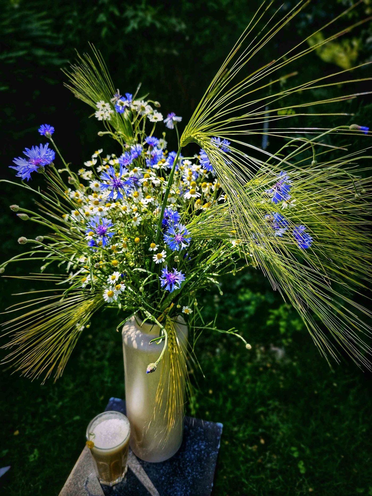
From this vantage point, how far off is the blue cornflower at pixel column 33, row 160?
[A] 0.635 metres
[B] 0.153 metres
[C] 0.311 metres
A
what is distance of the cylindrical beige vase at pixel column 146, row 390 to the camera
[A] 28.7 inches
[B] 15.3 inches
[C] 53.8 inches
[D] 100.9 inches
A
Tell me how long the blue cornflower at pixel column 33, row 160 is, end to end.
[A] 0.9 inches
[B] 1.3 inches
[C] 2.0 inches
C
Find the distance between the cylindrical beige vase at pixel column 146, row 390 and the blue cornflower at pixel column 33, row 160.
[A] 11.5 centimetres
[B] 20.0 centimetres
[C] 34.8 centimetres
C
